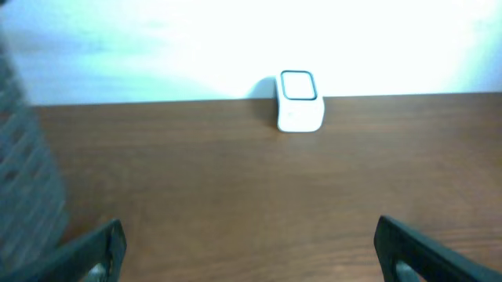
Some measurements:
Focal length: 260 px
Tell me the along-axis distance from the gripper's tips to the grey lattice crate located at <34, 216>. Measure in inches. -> That'd be 5.4in.
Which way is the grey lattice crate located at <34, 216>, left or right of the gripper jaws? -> I'd say left.
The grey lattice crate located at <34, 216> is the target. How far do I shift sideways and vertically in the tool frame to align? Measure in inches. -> It's 9.3in left and 4.7in down in the gripper's frame.
